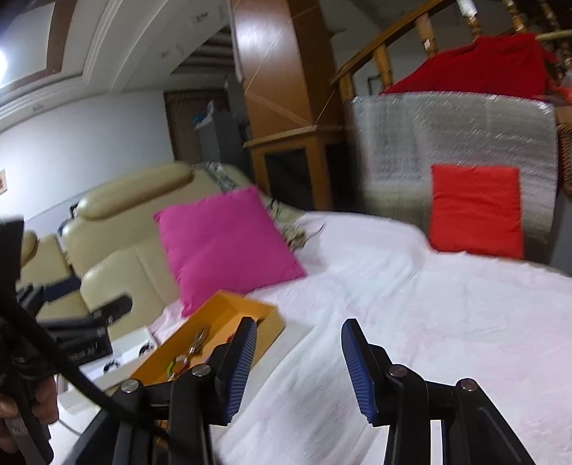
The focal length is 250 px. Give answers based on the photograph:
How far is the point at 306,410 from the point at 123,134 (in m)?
4.561

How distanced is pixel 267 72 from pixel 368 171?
0.698 m

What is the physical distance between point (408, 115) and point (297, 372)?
3.420 ft

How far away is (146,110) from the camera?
3541mm

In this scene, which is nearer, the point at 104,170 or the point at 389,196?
the point at 389,196

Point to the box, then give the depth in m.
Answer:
[216,329], 0.549 m

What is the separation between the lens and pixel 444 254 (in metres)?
0.683

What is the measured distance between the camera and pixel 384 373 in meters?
0.071

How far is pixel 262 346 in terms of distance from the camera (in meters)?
0.452

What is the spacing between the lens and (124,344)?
53.3cm

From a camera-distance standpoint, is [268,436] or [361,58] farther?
[361,58]

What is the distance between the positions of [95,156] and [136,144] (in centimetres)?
77.7

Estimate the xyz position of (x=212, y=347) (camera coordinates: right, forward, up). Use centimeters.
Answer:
(-16.8, 49.4, -25.3)

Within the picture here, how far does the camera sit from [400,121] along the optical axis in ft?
3.038

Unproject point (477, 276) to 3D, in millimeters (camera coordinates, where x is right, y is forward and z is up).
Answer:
(524, 522, -106)

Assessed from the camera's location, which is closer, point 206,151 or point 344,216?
point 344,216

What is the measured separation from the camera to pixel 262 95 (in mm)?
1096

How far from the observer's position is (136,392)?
0.191ft
